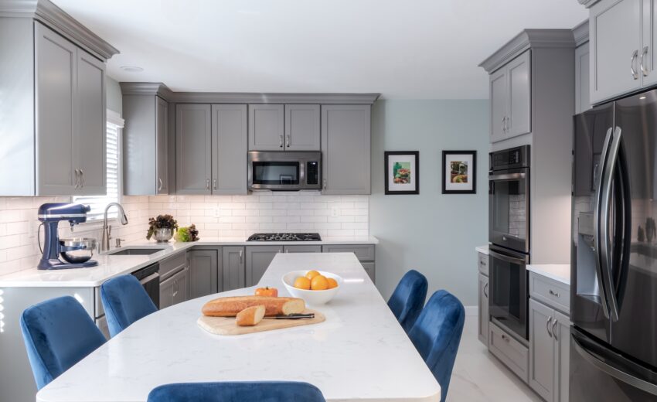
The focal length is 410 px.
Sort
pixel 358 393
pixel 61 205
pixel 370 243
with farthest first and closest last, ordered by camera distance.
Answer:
pixel 370 243 > pixel 61 205 > pixel 358 393

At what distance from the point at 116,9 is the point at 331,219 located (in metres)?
3.11

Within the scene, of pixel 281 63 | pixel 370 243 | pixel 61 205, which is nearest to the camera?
pixel 61 205

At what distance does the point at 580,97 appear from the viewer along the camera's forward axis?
285 cm

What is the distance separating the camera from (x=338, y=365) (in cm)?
116

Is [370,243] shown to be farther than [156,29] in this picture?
Yes

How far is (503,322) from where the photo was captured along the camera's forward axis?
3.21m

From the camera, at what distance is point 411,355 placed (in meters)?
1.25

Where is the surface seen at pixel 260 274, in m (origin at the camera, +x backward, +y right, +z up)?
(-4.39, -0.72, -0.78)

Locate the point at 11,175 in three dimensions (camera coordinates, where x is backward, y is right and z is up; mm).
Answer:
(-2326, -1793, 142)

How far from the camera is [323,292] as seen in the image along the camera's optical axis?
1.72m

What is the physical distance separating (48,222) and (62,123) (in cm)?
66

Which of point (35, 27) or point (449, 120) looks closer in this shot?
point (35, 27)

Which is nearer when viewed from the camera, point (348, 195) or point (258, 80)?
point (258, 80)

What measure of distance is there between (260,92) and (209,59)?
3.61 feet

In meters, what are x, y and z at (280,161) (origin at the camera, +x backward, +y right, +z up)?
(-4.57, -0.54, 0.43)

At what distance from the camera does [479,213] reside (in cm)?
493

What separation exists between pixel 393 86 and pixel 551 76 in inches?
66.9

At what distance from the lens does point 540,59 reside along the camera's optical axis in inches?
113

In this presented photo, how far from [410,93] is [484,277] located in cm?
217

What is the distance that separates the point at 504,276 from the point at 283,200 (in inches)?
104

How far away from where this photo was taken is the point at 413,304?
6.59ft

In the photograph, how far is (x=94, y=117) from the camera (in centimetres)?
295
